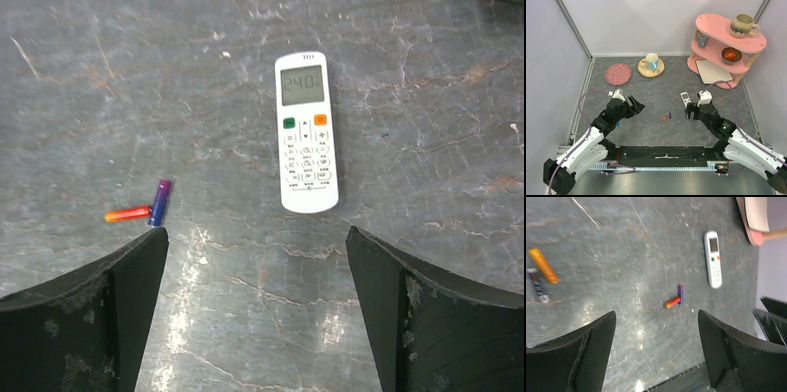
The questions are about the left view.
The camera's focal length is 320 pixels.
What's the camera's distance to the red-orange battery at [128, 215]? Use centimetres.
29.0 centimetres

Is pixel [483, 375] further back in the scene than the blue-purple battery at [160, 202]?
no

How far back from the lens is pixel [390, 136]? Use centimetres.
28.0 centimetres

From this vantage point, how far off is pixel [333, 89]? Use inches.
11.7 inches

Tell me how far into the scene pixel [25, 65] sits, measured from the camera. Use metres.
0.353 metres

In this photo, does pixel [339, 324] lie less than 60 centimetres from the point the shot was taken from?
yes

